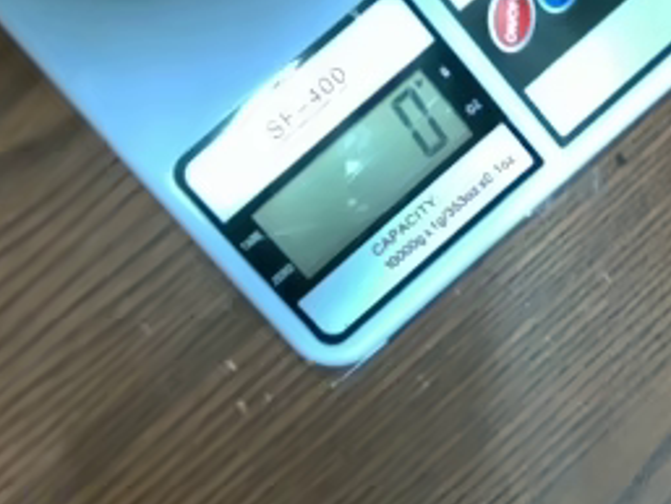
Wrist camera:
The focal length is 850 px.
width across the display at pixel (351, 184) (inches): 0.8
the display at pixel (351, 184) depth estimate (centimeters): 19.7
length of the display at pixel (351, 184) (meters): 0.051
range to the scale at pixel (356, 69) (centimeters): 19.4
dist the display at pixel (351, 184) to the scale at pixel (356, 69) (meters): 0.026
